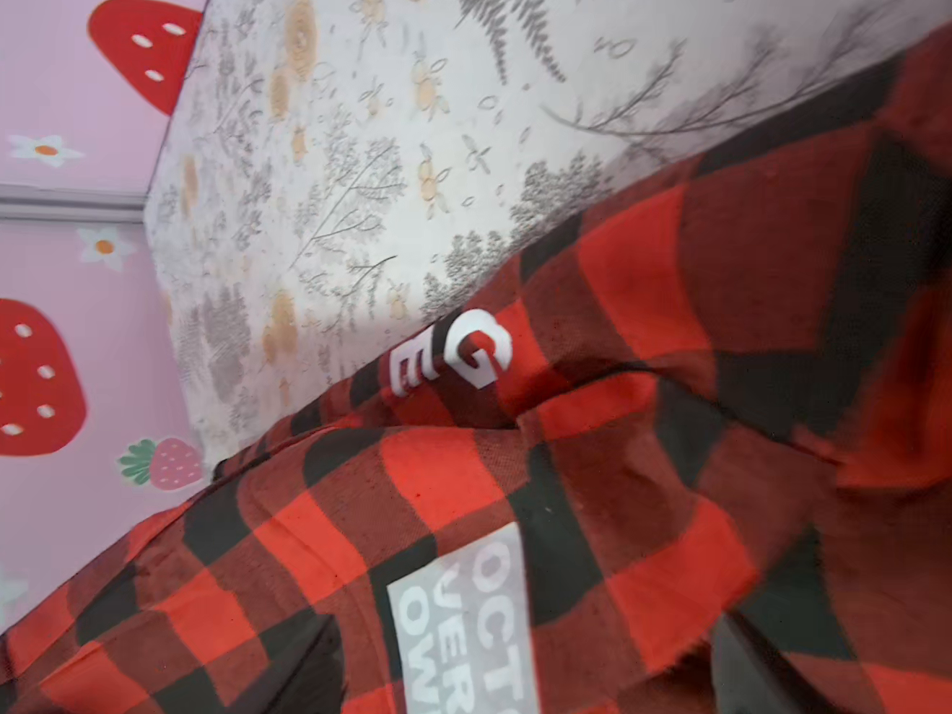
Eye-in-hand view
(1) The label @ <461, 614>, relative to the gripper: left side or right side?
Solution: left
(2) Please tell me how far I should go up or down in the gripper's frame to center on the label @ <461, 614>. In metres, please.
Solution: 0.059 down
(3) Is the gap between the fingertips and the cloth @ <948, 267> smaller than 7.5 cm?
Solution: No.
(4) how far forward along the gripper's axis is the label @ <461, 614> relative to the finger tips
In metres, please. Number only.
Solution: 0.052
